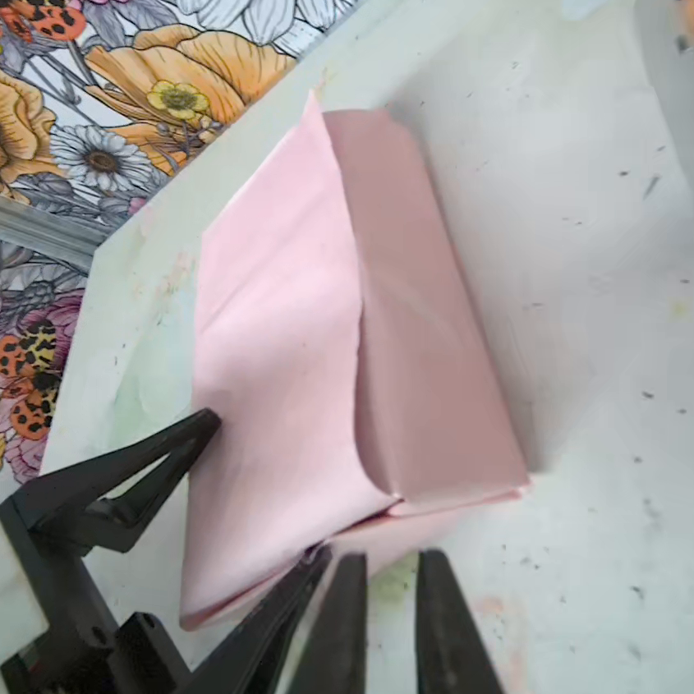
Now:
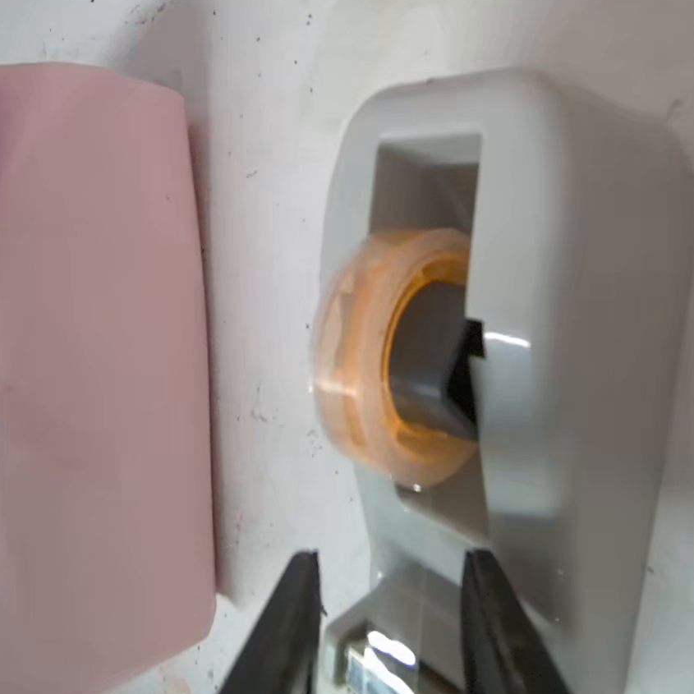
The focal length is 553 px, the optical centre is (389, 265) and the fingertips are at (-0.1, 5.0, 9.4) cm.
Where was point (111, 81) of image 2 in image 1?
[386, 114]
